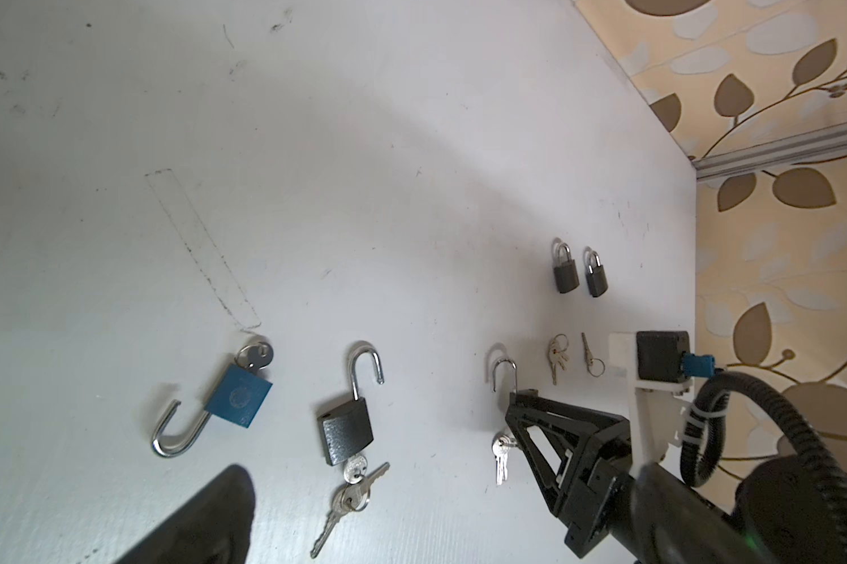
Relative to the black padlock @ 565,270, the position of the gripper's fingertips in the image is lower.
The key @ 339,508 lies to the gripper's left.
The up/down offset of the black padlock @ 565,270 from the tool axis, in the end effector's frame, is 10cm down.
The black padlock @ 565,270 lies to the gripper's right.
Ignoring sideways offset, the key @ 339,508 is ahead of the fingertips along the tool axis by 9cm.
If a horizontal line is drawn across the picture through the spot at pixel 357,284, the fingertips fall below it.
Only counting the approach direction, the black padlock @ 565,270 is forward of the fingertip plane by 31cm.
